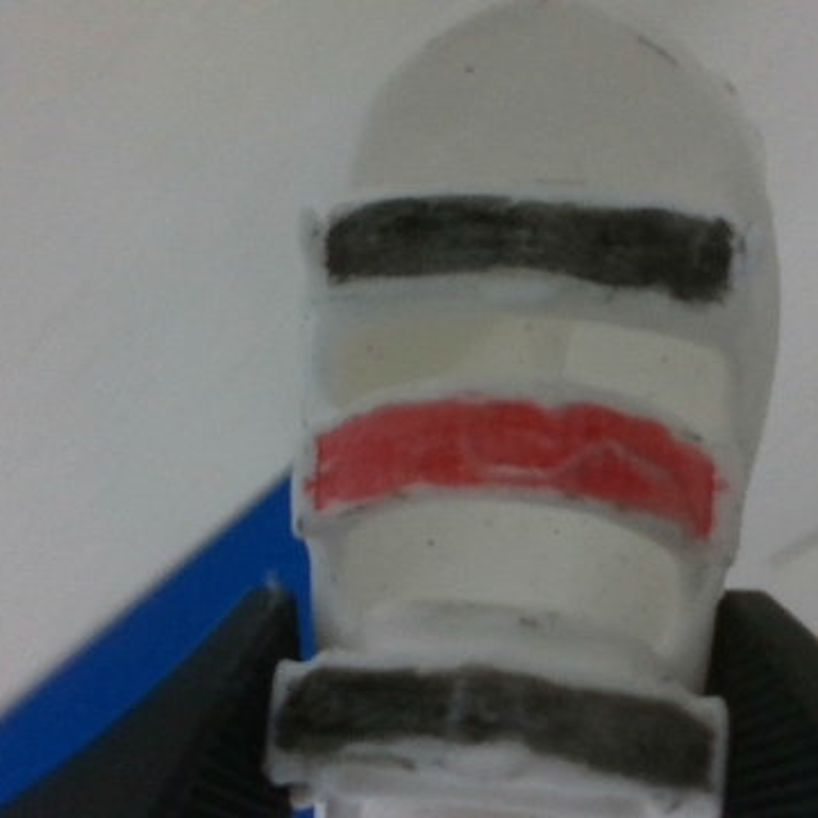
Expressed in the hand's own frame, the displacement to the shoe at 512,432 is 0.1 centimetres to the right, 3.9 centimetres up and 1.9 centimetres back.
